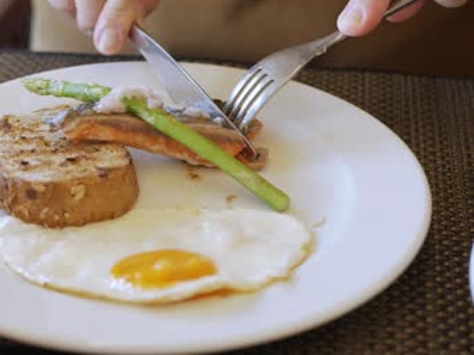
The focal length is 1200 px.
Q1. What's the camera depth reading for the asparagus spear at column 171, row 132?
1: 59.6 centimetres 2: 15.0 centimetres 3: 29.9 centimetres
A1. 1

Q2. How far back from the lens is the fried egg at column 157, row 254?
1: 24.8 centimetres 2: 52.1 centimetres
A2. 2

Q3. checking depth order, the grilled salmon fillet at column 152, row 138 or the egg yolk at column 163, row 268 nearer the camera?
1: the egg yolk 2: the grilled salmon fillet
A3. 1

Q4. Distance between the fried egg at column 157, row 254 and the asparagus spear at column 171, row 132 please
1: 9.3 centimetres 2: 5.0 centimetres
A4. 1

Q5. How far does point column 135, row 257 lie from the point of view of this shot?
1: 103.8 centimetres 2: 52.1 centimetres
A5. 2

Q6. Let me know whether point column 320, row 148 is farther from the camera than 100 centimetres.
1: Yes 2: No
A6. 2

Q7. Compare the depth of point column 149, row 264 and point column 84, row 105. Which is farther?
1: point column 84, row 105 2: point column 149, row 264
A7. 1

